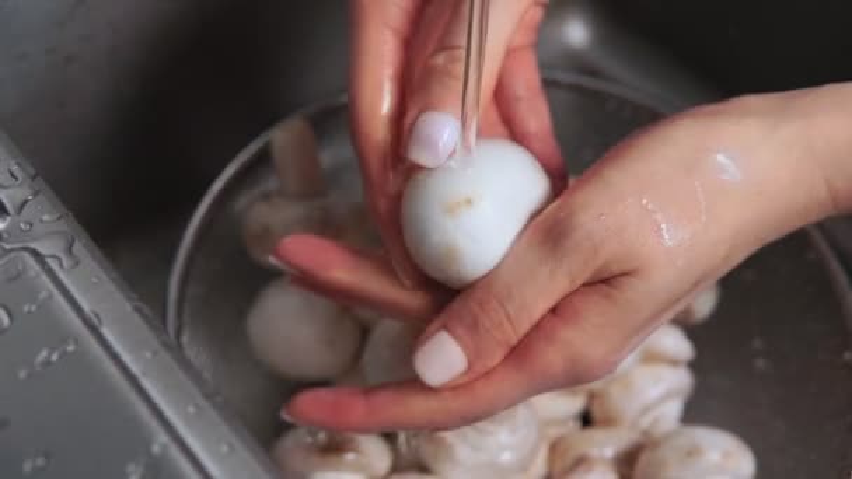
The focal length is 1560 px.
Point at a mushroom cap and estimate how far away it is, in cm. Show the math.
Position in the image: (301, 334)
Edge pixels: (251, 308), (355, 360)
Apparent span = √((355 - 251)² + (360 - 308)²) = 116 px
Real span ≈ 4.1 cm
Distance from the camera = focal length · real span / apparent span = 1560 · 4.1 / 116 = 55.1 cm
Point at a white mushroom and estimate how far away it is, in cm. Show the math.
Position in the image: (471, 210)
Edge pixels: (415, 262), (531, 156)
Apparent span = √((531 - 415)² + (262 - 156)²) = 157 px
Real span ≈ 4.5 cm
Distance from the camera = focal length · real span / apparent span = 1560 · 4.5 / 157 = 44.7 cm
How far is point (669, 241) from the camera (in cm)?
43.8
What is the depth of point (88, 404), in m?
0.387
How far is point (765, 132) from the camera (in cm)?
45.2
